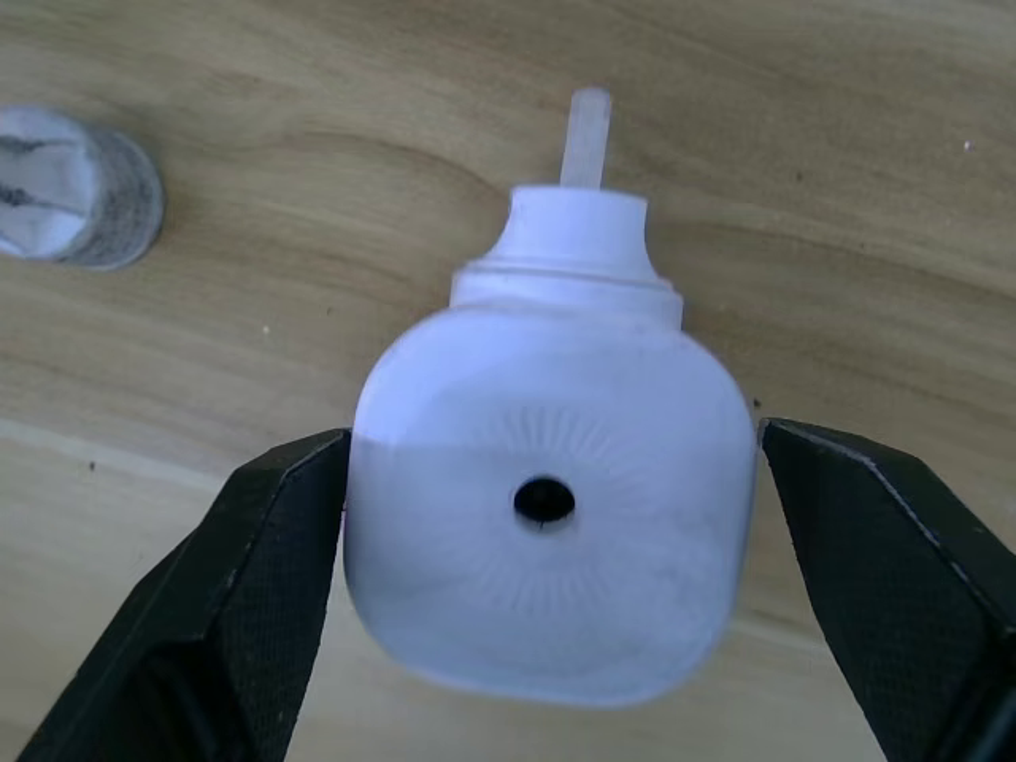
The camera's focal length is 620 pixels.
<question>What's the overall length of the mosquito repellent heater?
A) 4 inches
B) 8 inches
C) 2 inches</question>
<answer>A</answer>
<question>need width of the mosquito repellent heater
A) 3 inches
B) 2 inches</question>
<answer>B</answer>
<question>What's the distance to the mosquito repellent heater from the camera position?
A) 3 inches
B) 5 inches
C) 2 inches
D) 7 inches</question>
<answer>A</answer>
